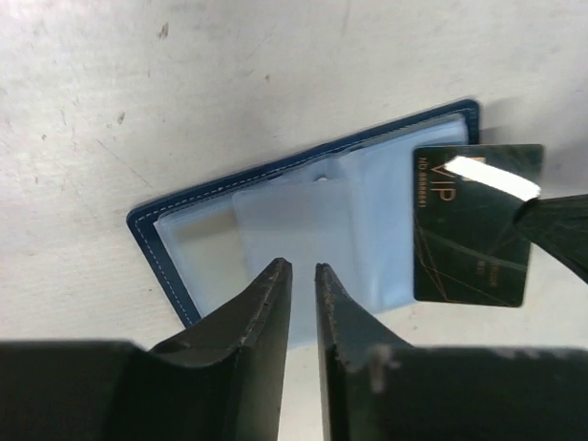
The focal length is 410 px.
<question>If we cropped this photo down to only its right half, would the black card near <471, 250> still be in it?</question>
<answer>Yes</answer>
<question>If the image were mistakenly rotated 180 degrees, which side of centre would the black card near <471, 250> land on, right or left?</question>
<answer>Left</answer>
